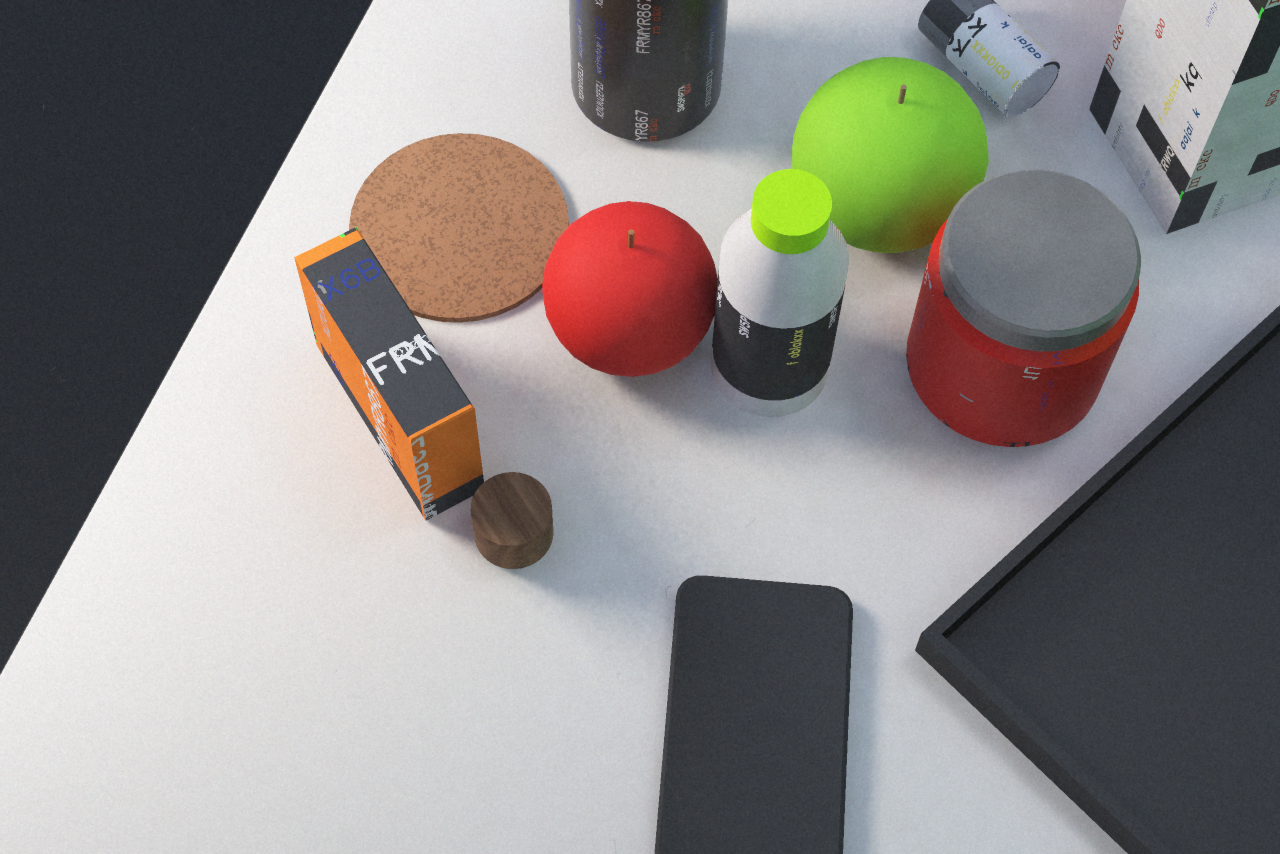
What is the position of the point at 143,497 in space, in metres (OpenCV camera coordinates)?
(-0.206, 0.029, 0.857)

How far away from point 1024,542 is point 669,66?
0.253 meters

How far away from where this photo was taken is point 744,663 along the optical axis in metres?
0.818

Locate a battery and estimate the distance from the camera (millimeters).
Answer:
[991, 52], 931 millimeters

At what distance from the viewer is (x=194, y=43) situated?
1.957 metres

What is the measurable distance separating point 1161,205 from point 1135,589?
0.602 ft

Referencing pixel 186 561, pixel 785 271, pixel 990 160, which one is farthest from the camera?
pixel 990 160

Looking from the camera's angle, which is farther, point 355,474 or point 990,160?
point 990,160

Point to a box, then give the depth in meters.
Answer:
[392, 373], 0.802 meters

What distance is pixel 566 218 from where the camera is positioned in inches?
36.14

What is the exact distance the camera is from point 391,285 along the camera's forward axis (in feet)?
2.691

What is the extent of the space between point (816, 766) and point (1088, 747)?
0.354 feet

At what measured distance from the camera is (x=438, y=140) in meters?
0.936

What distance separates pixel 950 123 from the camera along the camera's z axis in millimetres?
860

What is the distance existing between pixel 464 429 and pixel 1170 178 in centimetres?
33.2

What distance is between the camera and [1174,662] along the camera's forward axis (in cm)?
82.5

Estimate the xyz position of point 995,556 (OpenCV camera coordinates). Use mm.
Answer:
(146, 53, 849)

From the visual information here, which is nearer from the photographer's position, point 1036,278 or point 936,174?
point 1036,278

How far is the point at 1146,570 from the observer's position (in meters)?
0.844
